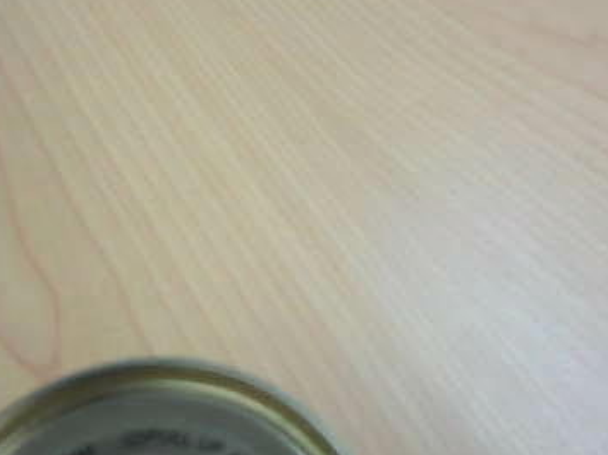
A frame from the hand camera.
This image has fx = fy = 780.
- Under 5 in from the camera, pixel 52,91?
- no
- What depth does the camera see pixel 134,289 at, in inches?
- about 7.5 in
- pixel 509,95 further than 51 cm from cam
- no
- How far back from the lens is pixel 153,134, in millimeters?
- about 219 mm
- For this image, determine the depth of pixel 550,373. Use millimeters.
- about 183 mm
